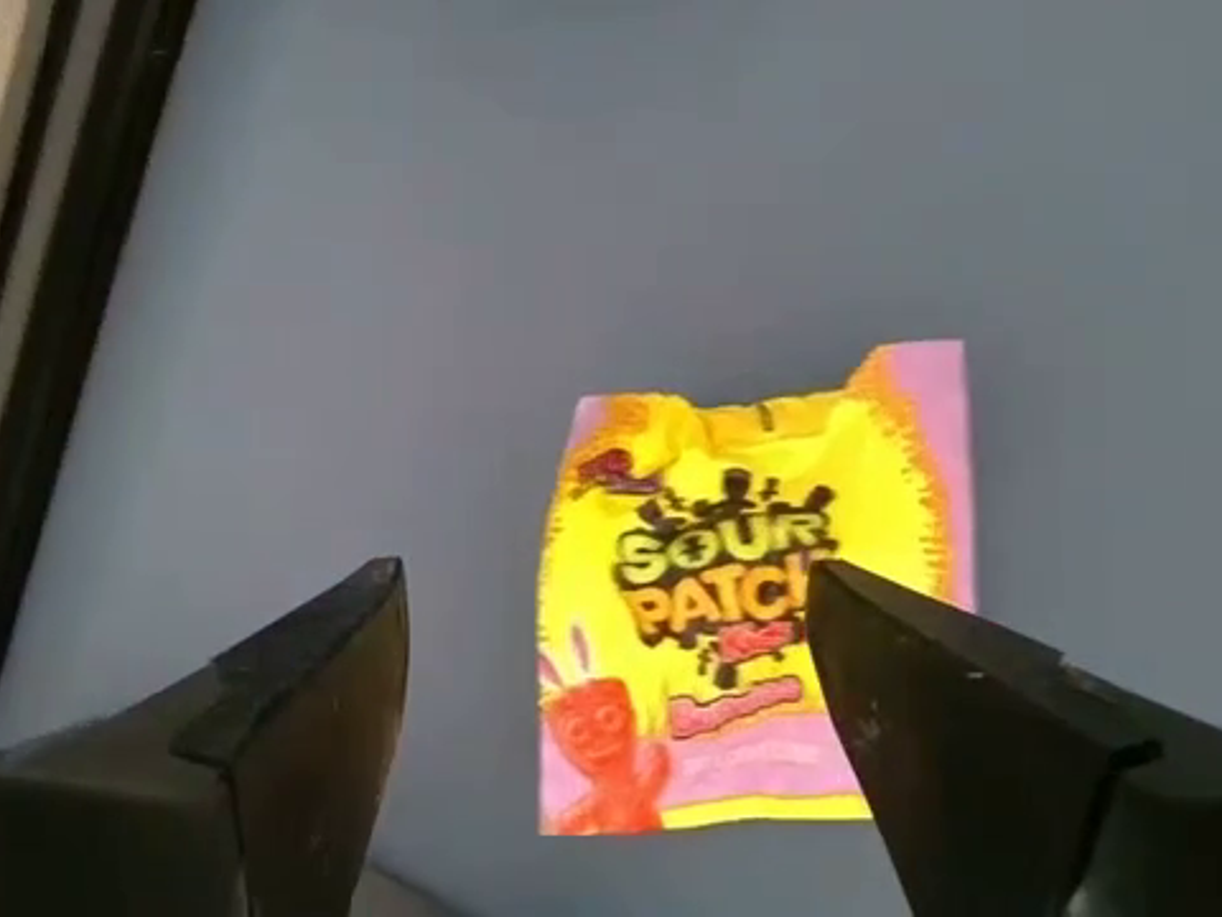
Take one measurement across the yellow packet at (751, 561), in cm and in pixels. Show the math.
True span ≈ 7.0 cm
Edges: (745, 406), (763, 815)
Span in the image = √((763 - 745)² + (815 - 406)²) = 409 px
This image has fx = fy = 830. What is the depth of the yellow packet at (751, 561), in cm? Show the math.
Distance from the camera = focal length · true span / span in the image = 830 · 7.0 / 409 = 14.2 cm
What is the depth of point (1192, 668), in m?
0.127
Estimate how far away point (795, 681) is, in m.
0.137
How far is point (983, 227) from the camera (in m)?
0.129
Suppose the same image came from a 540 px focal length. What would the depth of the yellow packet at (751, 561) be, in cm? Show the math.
Distance from the camera = focal length · true span / span in the image = 540 · 7.0 / 409 = 9.2 cm
